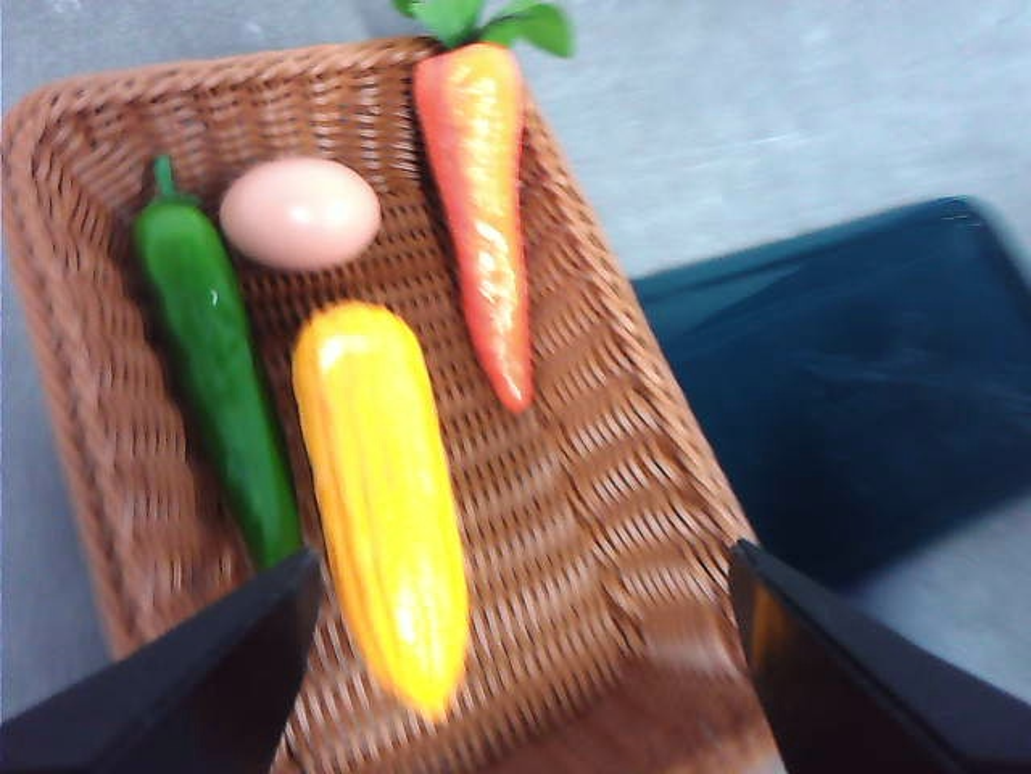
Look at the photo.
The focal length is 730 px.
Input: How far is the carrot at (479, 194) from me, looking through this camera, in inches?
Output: Roughly 11.3 inches from the viewpoint.
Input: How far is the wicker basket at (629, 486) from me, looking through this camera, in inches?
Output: Roughly 11.1 inches from the viewpoint.
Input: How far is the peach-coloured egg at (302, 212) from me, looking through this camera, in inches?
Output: Roughly 11.0 inches from the viewpoint.
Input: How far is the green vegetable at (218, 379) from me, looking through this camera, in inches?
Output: Roughly 10.2 inches from the viewpoint.
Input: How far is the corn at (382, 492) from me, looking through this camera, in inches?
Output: Roughly 9.5 inches from the viewpoint.
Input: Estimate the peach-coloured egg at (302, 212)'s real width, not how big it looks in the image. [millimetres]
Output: About 43 millimetres across.
